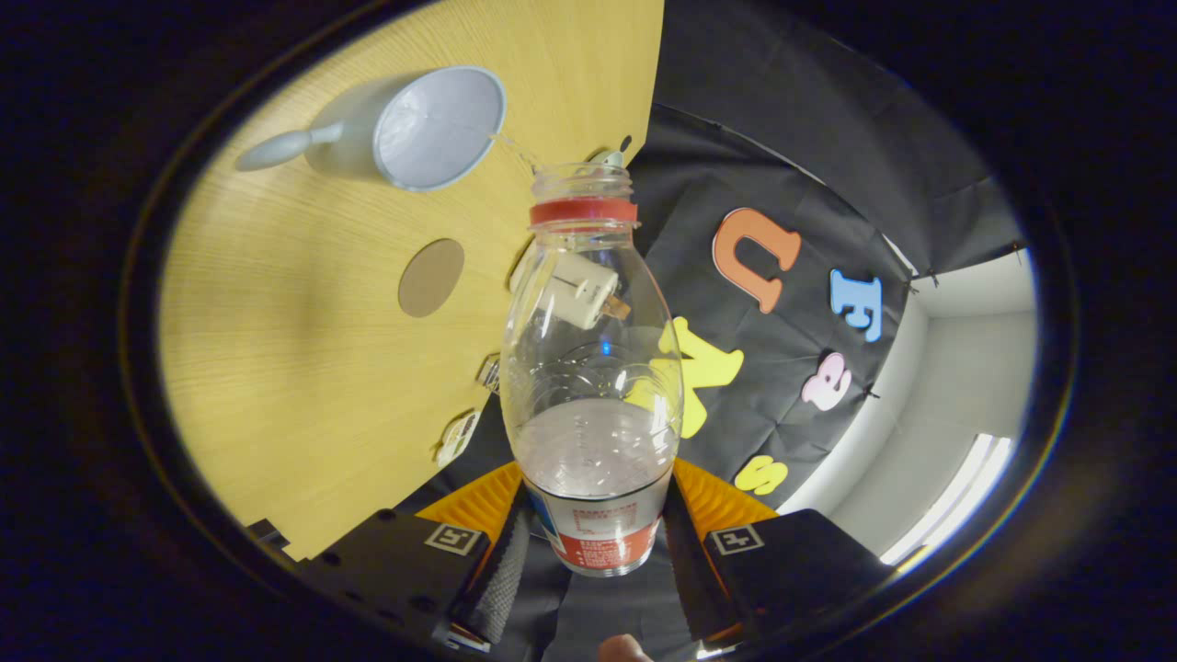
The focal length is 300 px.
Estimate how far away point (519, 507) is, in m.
0.098
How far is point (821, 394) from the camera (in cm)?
97.6
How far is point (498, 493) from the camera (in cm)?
10.2
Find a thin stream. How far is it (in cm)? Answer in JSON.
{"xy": [516, 149], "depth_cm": 30.4}
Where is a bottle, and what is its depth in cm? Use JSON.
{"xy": [591, 368], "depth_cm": 8.6}
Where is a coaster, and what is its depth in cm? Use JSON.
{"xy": [431, 278], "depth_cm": 32.8}
